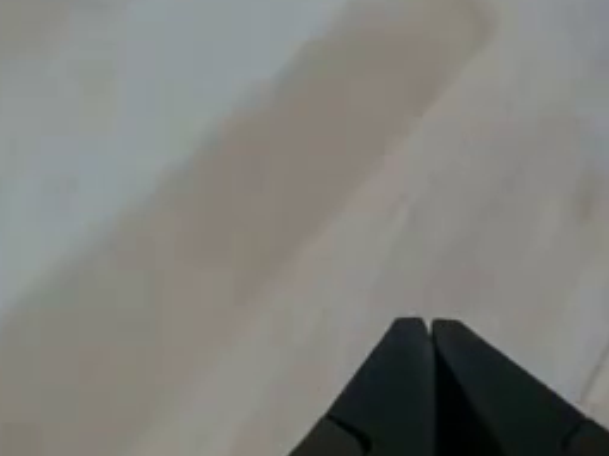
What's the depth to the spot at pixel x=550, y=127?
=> 33.4 centimeters
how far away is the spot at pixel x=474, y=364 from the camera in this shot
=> 8.8 centimeters
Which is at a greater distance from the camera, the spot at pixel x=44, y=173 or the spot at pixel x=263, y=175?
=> the spot at pixel x=263, y=175
